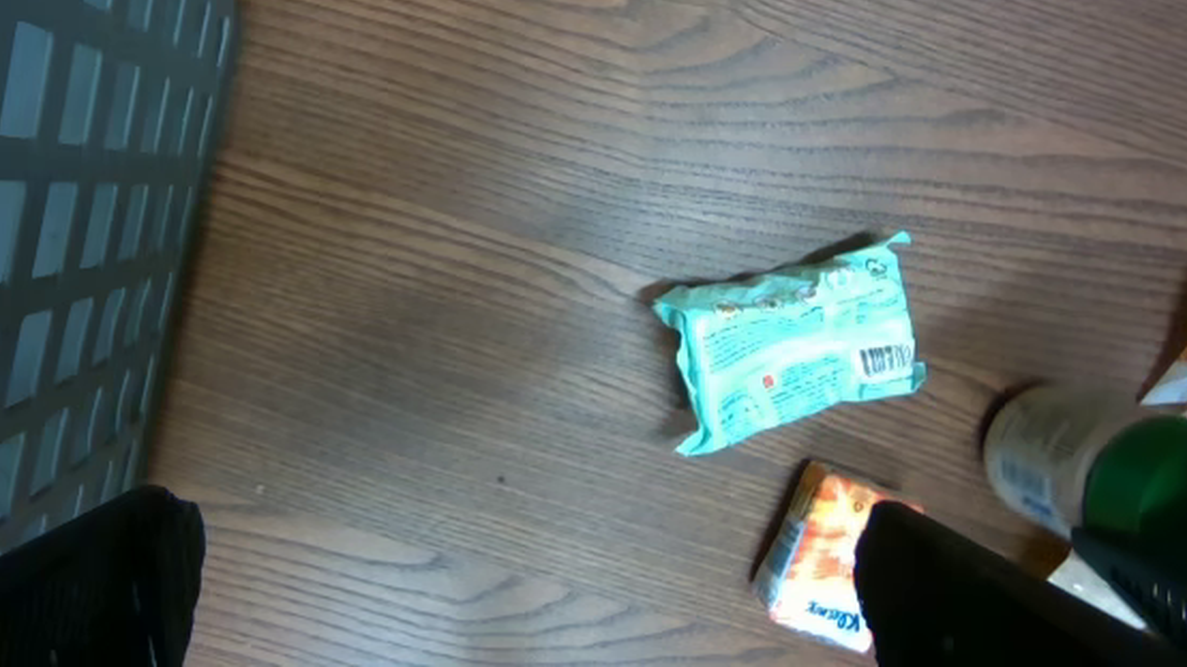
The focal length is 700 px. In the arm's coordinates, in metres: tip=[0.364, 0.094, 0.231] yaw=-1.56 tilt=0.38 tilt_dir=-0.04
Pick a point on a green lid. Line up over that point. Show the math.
Green lid: at (1147, 496)
Where the gripper would land: (514, 313)
Gap right in the image ≈ 0.234 m
Gap up in the image ≈ -0.056 m
Image right, in the arm's axes = (cos(yaw), sin(yaw)) = (cos(-1.56), sin(-1.56)) = (0.011, -1.000)
Image up, in the arm's axes = (-sin(yaw), cos(yaw)) = (1.000, 0.011)
Move = gap right × image right + gap up × image up = 0.234 × (0.011, -1.000) + (-0.056) × (1.000, 0.011) = (-0.053, -0.235) m
Goal = tip + move = (0.364, 0.094) + (-0.053, -0.235) = (0.311, -0.141) m
Distance to move = √((-0.053)² + (-0.235)²) = 0.241 m
Lined up before moving (within 0.02 m)? 0.241 ≥ 0.02, so no
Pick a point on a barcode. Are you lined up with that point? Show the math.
Barcode: at (883, 359)
Where the gripper would land: (514, 313)
Gap right in the image ≈ 0.169 m
Gap up in the image ≈ -0.018 m
Image right, in the arm's axes = (cos(yaw), sin(yaw)) = (cos(-1.56), sin(-1.56)) = (0.011, -1.000)
Image up, in the arm's axes = (-sin(yaw), cos(yaw)) = (1.000, 0.011)
Move = gap right × image right + gap up × image up = 0.169 × (0.011, -1.000) + (-0.018) × (1.000, 0.011) = (-0.016, -0.169) m
Goal = tip + move = (0.364, 0.094) + (-0.016, -0.169) = (0.348, -0.075) m
Distance to move = √((-0.016)² + (-0.169)²) = 0.170 m
Lined up (within 0.02 m)? 0.170 ≥ 0.02, so no
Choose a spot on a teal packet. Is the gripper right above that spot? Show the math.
Teal packet: at (798, 337)
Where the gripper would land: (514, 313)
Gap right in the image ≈ 0.126 m
Gap up in the image ≈ -0.007 m
Image right, in the arm's axes = (cos(yaw), sin(yaw)) = (cos(-1.56), sin(-1.56)) = (0.011, -1.000)
Image up, in the arm's axes = (-sin(yaw), cos(yaw)) = (1.000, 0.011)
Move = gap right × image right + gap up × image up = 0.126 × (0.011, -1.000) + (-0.007) × (1.000, 0.011) = (-0.006, -0.126) m
Goal = tip + move = (0.364, 0.094) + (-0.006, -0.126) = (0.358, -0.032) m
Distance to move = √((-0.006)² + (-0.126)²) = 0.126 m
Lined up (within 0.02 m)? 0.126 ≥ 0.02, so no
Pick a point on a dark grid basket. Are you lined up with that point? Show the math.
Dark grid basket: at (41, 26)
Where the gripper would land: (514, 313)
Gap right in the image ≈ -0.111 m
Gap up in the image ≈ 0.086 m
Image right, in the arm's axes = (cos(yaw), sin(yaw)) = (cos(-1.56), sin(-1.56)) = (0.011, -1.000)
Image up, in the arm's axes = (-sin(yaw), cos(yaw)) = (1.000, 0.011)
Move = gap right × image right + gap up × image up = -0.111 × (0.011, -1.000) + 0.086 × (1.000, 0.011) = (0.085, 0.112) m
Goal = tip + move = (0.364, 0.094) + (0.085, 0.112) = (0.449, 0.206) m
Distance to move = √(0.085² + 0.112²) = 0.141 m
Lined up (within 0.02 m)? 0.141 ≥ 0.02, so no
